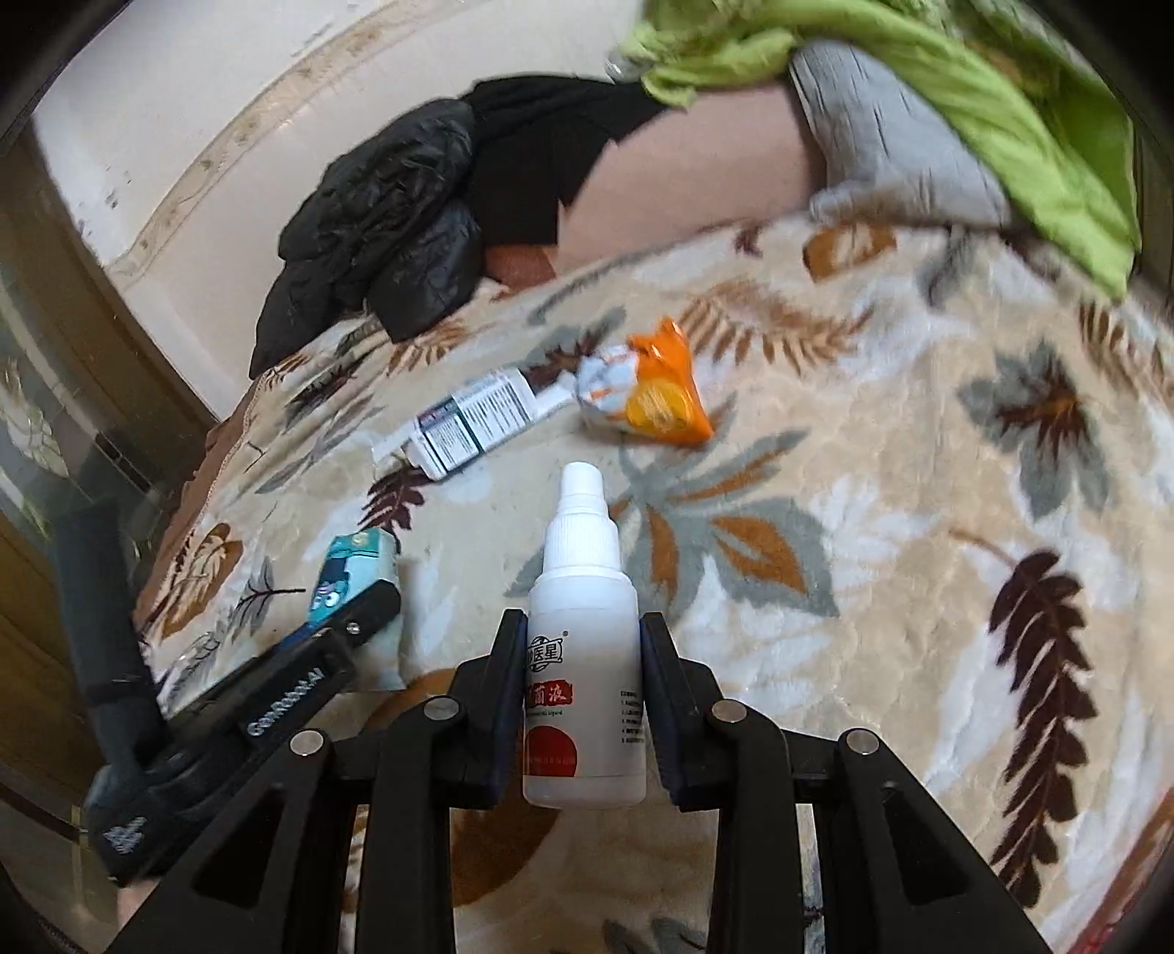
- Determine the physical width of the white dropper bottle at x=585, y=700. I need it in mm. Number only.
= 27
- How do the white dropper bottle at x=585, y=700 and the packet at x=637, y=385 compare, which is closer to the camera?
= white dropper bottle
